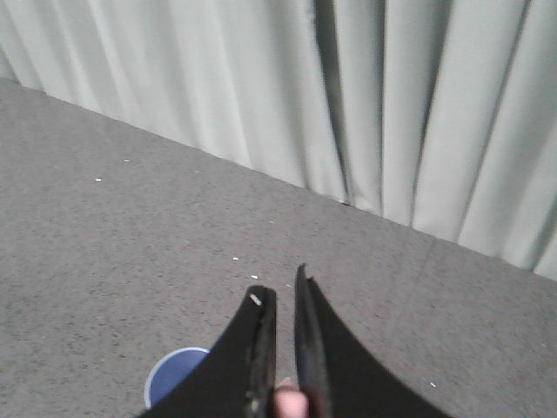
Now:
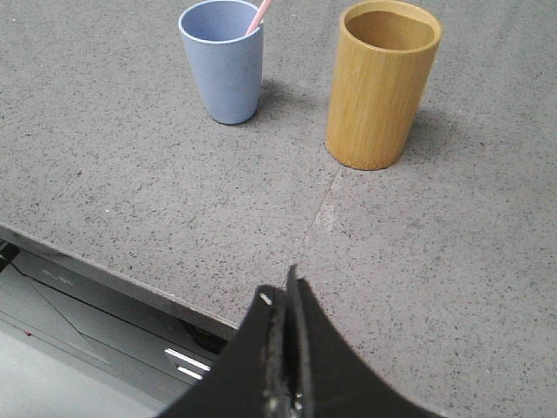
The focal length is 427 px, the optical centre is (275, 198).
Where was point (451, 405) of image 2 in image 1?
out of view
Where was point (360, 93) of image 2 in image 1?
out of view
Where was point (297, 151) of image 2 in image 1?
out of view
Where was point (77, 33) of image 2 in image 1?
[81, 293]
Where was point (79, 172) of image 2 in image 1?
out of view
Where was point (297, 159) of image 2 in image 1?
out of view
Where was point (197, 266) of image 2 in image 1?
out of view
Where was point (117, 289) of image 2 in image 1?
out of view
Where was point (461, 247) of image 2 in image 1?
out of view
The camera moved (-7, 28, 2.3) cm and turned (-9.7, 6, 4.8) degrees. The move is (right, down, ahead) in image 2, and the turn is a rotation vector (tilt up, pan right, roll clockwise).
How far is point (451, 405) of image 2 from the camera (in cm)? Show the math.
Same point in image 1: out of view, so can't triangulate
Depth by eye ≈ 29.0 cm
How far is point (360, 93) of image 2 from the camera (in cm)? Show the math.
Same point in image 1: out of view, so can't triangulate
Depth by eye ≈ 35.6 cm
